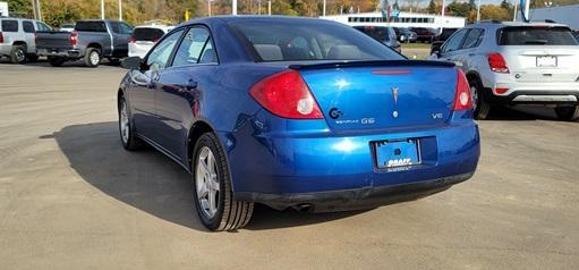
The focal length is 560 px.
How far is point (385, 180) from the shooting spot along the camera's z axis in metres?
3.42

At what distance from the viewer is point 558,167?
6.05m

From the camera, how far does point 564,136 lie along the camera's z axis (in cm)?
787

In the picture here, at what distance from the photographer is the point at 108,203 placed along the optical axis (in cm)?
455

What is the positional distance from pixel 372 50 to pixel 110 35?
19.8m

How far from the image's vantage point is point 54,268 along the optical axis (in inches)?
131

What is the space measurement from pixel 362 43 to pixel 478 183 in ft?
6.16

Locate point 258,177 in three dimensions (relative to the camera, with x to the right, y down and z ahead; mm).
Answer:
(-187, 258, 3386)

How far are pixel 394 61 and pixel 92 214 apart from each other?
2545mm

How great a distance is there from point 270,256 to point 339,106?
105cm

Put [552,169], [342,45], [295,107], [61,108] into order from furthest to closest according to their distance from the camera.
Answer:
[61,108] → [552,169] → [342,45] → [295,107]

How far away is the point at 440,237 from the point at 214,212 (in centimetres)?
159

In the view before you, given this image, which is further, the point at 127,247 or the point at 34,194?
the point at 34,194

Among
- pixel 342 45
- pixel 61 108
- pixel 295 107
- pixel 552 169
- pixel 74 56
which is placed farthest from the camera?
pixel 74 56

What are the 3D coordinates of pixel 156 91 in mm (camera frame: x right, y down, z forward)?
(-1228, -404, 5105)

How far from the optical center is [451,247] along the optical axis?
148 inches

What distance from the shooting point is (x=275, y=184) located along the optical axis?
3323mm

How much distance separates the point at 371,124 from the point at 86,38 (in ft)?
67.5

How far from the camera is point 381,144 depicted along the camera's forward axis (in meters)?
3.41

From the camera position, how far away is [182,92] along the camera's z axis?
4407 mm

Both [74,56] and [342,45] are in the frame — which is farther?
[74,56]

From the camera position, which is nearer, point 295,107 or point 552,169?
point 295,107

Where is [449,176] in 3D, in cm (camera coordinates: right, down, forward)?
(105, 27, 369)
